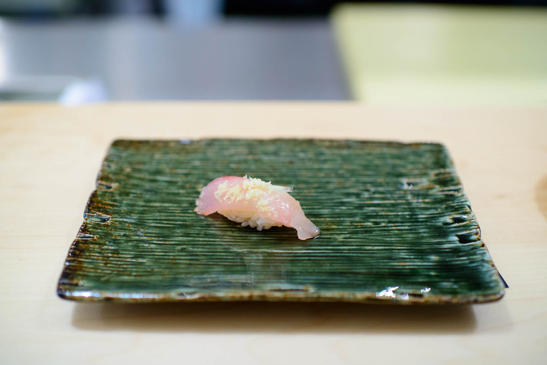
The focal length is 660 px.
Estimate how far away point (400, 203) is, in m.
0.39
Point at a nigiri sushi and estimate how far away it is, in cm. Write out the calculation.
Position in the image: (255, 205)
Endpoints: (201, 189), (318, 229)
Span in the image = √((318 − 201)² + (229 − 189)²) = 124 px
Physical span ≈ 6.9 cm
Depth = focal length × physical span ÷ span in the image = 660 × 6.9 ÷ 124 = 36.7 cm
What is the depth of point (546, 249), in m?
0.37
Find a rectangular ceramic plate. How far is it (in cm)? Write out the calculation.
Position in the image: (228, 260)
Endpoints: (80, 228), (477, 228)
Span in the image = 477 − 80 = 397 px
Physical span ≈ 21.8 cm
Depth = focal length × physical span ÷ span in the image = 660 × 21.8 ÷ 397 = 36.2 cm
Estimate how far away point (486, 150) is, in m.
0.48
